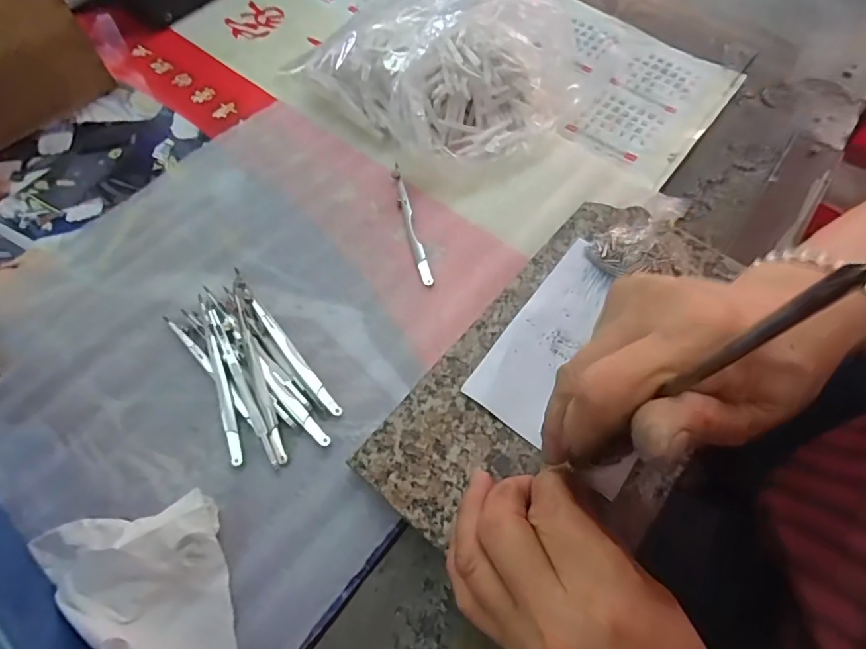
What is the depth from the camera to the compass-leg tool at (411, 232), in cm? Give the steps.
Edges: (393, 170), (429, 287)
Actual size across the view ≈ 8.7 cm
Size in the image = sqrt((429 - 393)^2 + (287 - 170)^2) = 122 px
Focal length ≈ 480 px
Distance from the camera = focal length * actual size / size in the image = 480 * 8.7 / 122 = 34.2 cm
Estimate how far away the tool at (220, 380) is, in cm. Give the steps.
Edges: (205, 299), (235, 467)
Actual size across the view ≈ 10.1 cm
Size in the image = sqrt((235 - 205)^2 + (467 - 299)^2) = 171 px
Distance from the camera = focal length * actual size / size in the image = 480 * 10.1 / 171 = 28.4 cm
